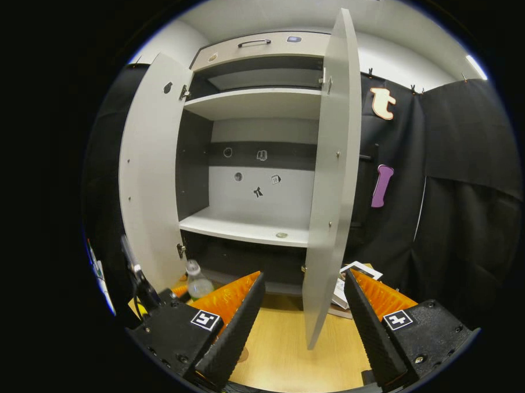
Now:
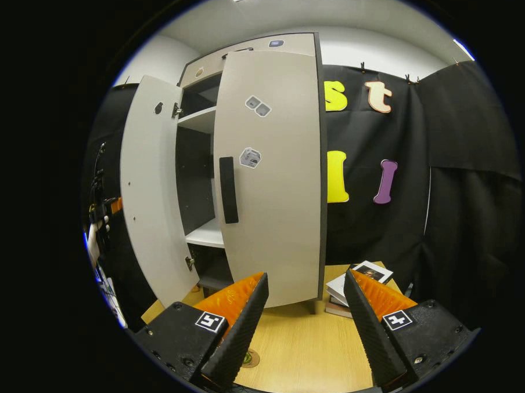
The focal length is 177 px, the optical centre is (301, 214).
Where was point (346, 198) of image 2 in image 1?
hidden
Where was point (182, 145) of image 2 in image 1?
[185, 129]
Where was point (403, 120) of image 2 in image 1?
[404, 128]
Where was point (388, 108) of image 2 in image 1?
[390, 115]
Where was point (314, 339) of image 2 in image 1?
[302, 336]
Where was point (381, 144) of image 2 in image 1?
[380, 149]
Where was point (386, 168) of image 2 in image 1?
[382, 174]
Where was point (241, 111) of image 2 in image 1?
moved
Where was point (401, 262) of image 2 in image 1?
[389, 265]
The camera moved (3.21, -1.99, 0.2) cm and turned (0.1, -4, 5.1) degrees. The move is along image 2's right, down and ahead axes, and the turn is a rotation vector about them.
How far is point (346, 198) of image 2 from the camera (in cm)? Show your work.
Same point in image 1: hidden, so can't triangulate
Estimated depth ≈ 97.5 cm
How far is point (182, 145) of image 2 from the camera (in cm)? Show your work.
Same point in image 1: (185, 129)
Lens distortion: too large to triangulate
Estimated depth ≈ 48.7 cm
